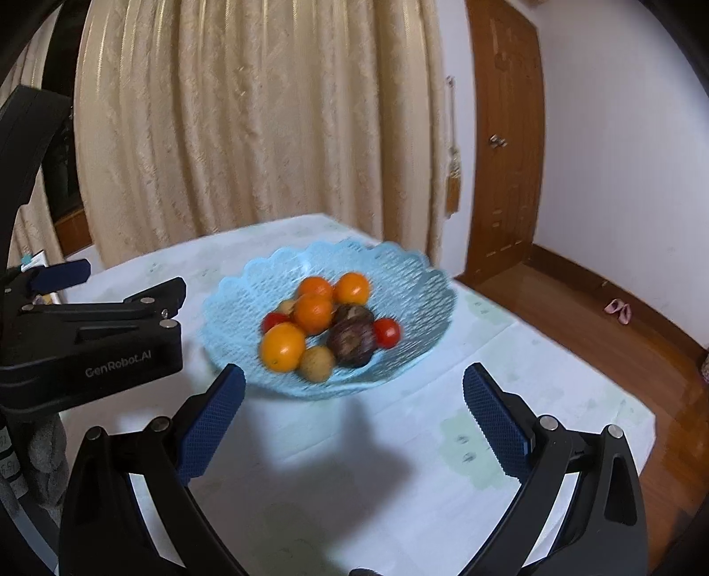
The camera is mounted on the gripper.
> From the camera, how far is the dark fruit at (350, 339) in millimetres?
about 213 mm
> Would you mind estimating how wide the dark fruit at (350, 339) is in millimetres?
about 38 mm
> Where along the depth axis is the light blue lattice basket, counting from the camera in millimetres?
about 269 mm
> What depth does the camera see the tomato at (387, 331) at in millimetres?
about 229 mm
